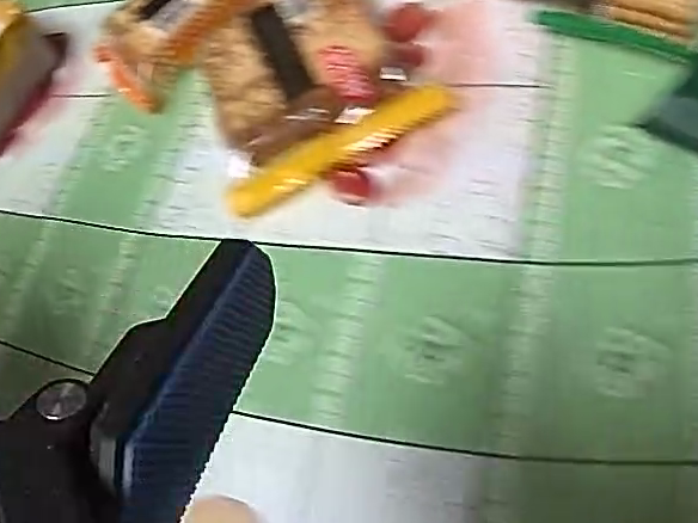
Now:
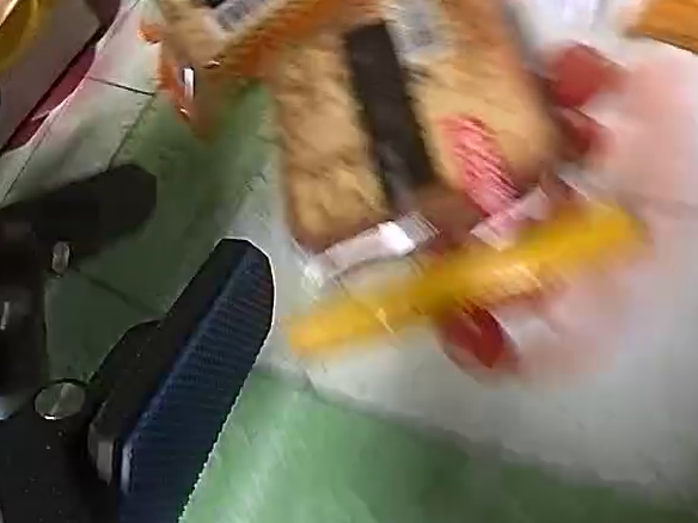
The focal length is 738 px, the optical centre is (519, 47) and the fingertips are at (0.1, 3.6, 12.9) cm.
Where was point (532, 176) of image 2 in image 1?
[379, 70]
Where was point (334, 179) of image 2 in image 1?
[250, 98]
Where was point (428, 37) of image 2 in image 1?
[303, 7]
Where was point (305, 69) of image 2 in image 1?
[222, 41]
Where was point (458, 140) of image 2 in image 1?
[328, 59]
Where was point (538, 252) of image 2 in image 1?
[387, 121]
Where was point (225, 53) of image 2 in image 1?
[164, 46]
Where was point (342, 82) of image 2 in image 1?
[248, 43]
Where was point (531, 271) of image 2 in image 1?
[383, 133]
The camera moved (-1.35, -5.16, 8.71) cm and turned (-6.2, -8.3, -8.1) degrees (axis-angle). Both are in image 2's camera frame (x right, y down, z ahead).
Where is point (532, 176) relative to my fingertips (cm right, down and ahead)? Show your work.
Match in image 1: (379, 70)
Lens distortion: small
Without the rotation = (379, 70) rotated by (6.2, 8.3, 8.1) degrees = (491, -22)
Disparity in y = -22 − 176 = -198 px
Pixels from centre = -22 − 47 = -69 px
Depth = (focal length × move down − pixels from centre × move ahead) / disparity = (738 × (-5.16) − (-69) × 8.71) / (-198) = (-3808.08 − (-600.99)) / (-198) = -3207.09 / (-198) = 16.2 cm
Right of the camera = (x − centre x) × depth / focal length = (532 − 519) × 16.2 / 738 = 0.3 cm
Down from the camera = (y − centre y) × depth / focal length = (176 − 47) × 16.2 / 738 = 2.8 cm
Offset = (right, down, depth) − fingertips = (0.3, 2.8, 16.2) − (0.1, 3.6, 12.9) = (0.2, -0.8, 3.3) cm
Between the fingers? no
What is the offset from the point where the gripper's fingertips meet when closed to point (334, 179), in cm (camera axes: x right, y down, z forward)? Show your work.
Match in image 1: (250, 98)
Lens distortion: small
Without the rotation = (250, 98) rotated by (6.2, 8.3, 8.1) degrees = (367, -12)
Disparity in y = -12 − 179 = -191 px
Pixels from centre = -12 − 47 = -59 px
Depth = (focal length × move down − pixels from centre × move ahead) / disparity = (738 × (-5.16) − (-59) × 8.71) / (-191) = (-3808.08 − (-513.89)) / (-191) = -3294.19 / (-191) = 17.2 cm
Right of the camera ≈ -4.5 cm
Down from the camera ≈ 3.2 cm
Offset = (right, down, depth) − fingertips = (-4.5, 3.2, 17.2) − (0.1, 3.6, 12.9) = (-4.6, -0.4, 4.3) cm
Between the fingers? no
